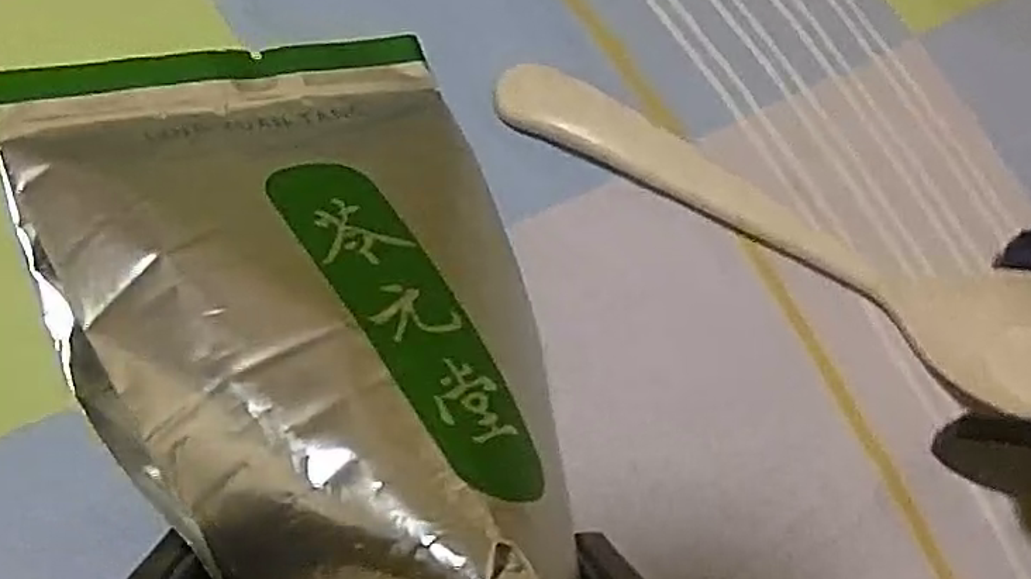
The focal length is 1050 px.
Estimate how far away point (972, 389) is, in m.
0.186
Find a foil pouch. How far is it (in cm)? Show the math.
Position in the image: (272, 266)
Opposite edges: (144, 492), (541, 372)
Apparent span = sqrt((541 - 144)^2 + (492 - 372)^2) = 415 px
Physical span ≈ 5.6 cm
Distance = focal length * physical span / apparent span = 1050 * 5.6 / 415 = 14.2 cm
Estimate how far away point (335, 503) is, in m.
0.124
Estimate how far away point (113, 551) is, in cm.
16.9
